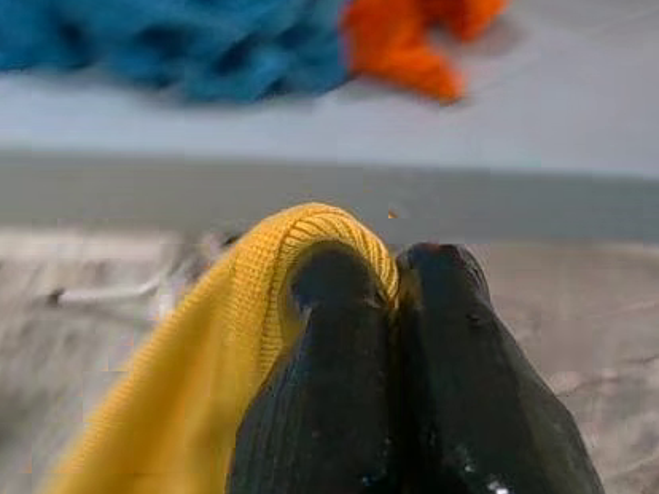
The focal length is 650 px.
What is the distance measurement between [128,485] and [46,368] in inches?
41.46

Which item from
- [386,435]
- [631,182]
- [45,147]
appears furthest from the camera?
[631,182]

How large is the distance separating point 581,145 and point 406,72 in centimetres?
9.4

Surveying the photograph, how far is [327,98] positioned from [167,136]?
8.2cm

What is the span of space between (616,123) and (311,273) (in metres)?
0.317

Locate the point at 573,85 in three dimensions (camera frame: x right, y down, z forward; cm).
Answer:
(14.5, -9.6, 38.0)

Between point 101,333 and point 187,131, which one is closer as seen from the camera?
point 187,131

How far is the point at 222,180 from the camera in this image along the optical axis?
0.265 metres

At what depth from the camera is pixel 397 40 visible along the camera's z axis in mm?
324

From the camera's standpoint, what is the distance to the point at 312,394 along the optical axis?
62 mm

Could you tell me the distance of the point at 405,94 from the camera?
1.069 ft

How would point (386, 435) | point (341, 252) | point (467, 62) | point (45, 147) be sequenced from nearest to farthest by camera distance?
point (386, 435) < point (341, 252) < point (45, 147) < point (467, 62)

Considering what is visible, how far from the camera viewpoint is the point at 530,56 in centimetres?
40.6

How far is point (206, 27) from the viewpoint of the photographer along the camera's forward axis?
10.66 inches

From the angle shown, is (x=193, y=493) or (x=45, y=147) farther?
(x=45, y=147)

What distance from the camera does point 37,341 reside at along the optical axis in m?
1.096

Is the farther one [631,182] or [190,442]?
[631,182]

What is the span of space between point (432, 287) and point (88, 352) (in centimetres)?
111.1

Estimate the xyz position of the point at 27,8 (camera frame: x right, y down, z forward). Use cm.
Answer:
(-12.2, -9.7, 26.4)

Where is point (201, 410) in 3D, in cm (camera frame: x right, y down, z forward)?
(-2.0, 2.5, 10.0)

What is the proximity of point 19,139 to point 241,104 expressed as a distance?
0.293 ft

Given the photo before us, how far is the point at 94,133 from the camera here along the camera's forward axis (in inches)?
10.22

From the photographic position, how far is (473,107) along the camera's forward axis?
33.1 cm
